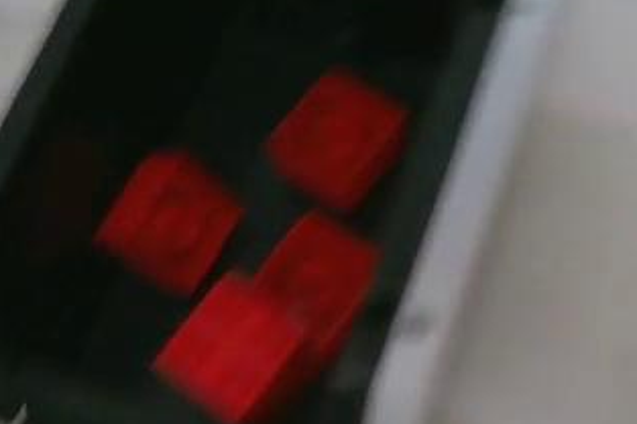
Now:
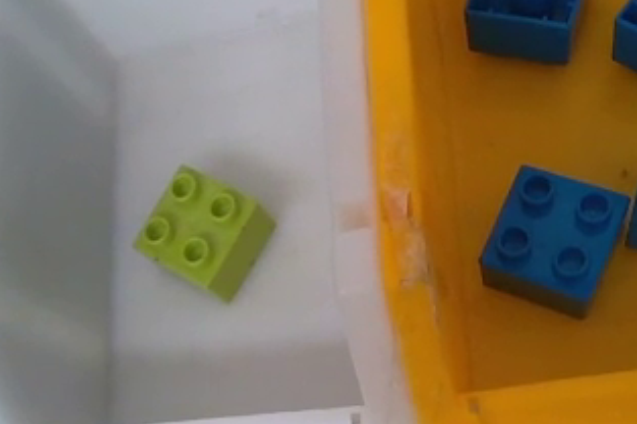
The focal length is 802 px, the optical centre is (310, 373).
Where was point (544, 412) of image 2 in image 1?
out of view
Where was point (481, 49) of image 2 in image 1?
out of view
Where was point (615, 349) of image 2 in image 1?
out of view
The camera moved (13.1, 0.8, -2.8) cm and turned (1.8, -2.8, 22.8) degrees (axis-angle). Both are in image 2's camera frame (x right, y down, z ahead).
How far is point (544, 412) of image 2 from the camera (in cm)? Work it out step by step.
In image 1: out of view, so can't triangulate
Estimated depth ≈ 18.9 cm
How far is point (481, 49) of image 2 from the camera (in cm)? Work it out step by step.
In image 1: out of view, so can't triangulate
Estimated depth ≈ 25.1 cm
